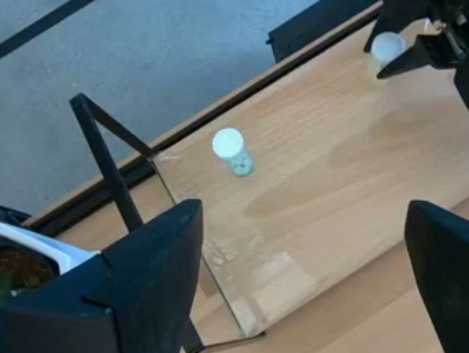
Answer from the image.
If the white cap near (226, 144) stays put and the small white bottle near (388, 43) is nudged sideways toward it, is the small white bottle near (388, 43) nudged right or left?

left

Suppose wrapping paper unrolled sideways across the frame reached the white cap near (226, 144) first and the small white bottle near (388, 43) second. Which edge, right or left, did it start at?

left

